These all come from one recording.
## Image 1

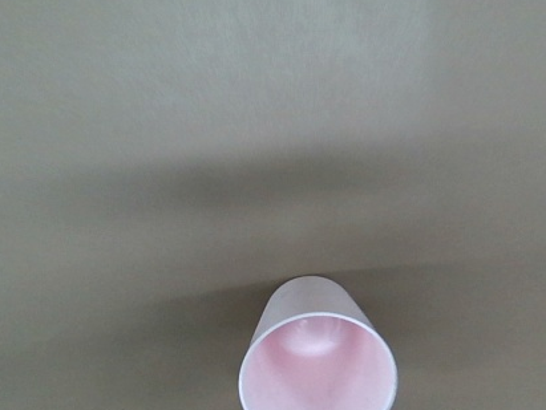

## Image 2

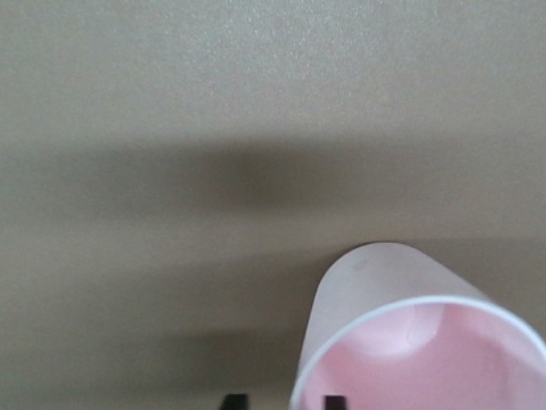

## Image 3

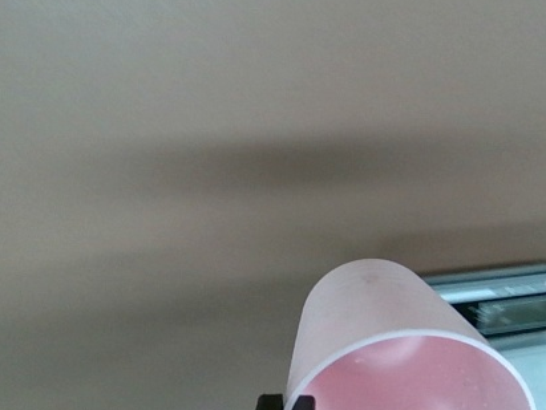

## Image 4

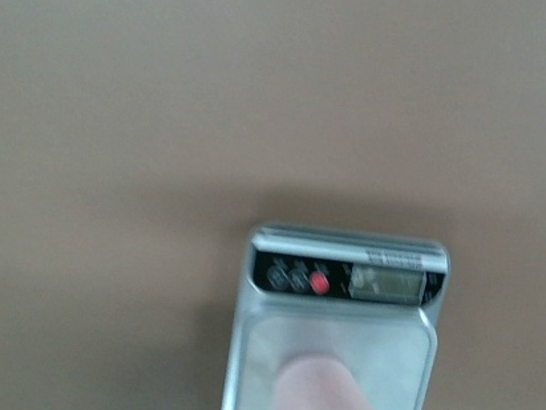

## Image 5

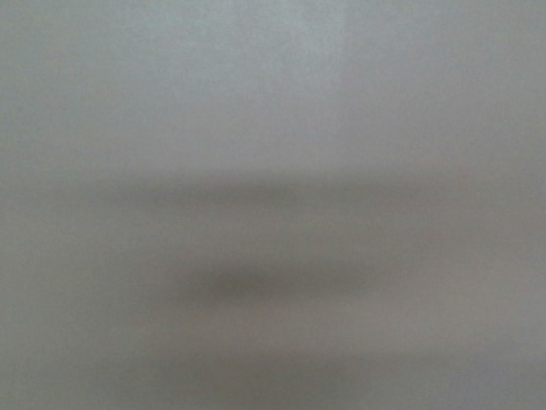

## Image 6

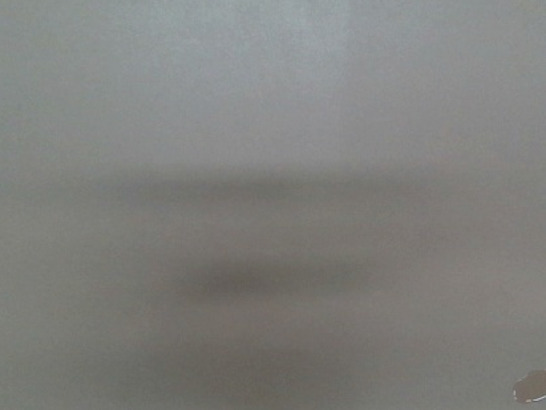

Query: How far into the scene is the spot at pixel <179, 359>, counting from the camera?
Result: 0.58 meters from the camera.
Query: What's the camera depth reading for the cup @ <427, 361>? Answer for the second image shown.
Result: That's 0.20 meters.
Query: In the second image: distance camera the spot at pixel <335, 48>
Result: That's 0.19 meters.
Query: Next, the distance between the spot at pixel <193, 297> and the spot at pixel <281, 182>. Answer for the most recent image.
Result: approx 0.16 meters
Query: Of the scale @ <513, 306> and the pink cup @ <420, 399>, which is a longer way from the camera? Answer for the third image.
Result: The scale, by depth.
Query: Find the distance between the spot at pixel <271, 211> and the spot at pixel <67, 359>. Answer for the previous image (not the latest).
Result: Roughly 0.29 meters.
